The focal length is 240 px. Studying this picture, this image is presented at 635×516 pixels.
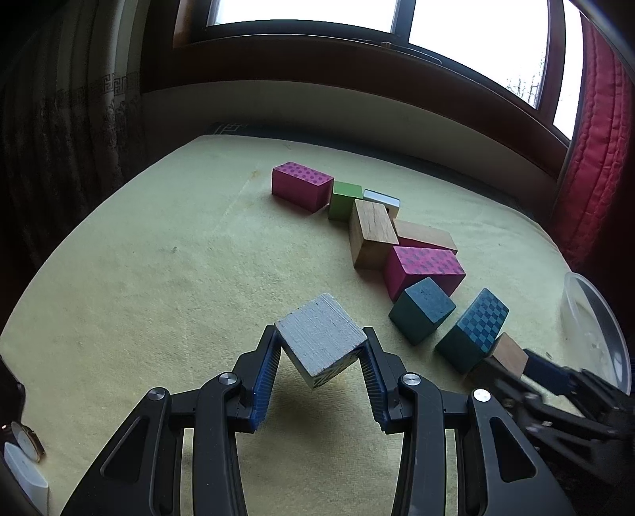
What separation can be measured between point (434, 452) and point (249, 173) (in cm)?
31.6

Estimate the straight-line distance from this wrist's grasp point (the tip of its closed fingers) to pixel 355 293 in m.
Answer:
0.053

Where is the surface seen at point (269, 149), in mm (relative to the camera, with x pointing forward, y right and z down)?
(352, -77, -191)

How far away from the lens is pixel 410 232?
0.190 metres

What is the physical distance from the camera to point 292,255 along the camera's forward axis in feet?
0.625

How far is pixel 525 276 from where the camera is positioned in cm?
22.7

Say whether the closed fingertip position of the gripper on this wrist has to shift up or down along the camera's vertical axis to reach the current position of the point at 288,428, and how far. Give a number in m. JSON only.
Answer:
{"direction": "down", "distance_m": 0.046}

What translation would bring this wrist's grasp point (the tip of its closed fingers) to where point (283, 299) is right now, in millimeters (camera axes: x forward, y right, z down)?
(29, -22, -14)

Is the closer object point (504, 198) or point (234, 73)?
point (234, 73)

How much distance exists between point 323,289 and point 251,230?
0.086 m

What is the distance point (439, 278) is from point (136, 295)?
0.220 m

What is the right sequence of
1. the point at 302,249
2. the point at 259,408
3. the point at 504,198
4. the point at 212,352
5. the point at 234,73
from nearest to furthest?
the point at 259,408
the point at 212,352
the point at 302,249
the point at 234,73
the point at 504,198

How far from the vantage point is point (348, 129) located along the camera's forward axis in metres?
0.448

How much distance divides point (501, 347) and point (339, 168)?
300 millimetres

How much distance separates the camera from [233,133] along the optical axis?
394 mm

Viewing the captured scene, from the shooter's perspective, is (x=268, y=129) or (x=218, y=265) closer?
(x=218, y=265)

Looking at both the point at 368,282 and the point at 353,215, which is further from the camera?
the point at 353,215

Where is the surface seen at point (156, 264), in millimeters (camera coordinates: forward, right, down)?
(161, -127, -3)

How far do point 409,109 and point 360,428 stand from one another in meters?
0.529

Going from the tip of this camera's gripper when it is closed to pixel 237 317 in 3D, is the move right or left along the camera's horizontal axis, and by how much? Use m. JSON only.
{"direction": "left", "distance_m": 0.050}

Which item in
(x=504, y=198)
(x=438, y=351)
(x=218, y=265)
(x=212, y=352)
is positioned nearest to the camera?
(x=212, y=352)

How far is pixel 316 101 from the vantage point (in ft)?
1.355

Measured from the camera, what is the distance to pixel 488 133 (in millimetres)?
385

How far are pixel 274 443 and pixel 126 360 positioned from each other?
100mm

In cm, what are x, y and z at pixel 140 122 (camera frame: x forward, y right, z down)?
(43.3, -47.5, -39.0)

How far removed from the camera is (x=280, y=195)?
250 mm

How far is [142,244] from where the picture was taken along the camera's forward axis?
0.173 meters
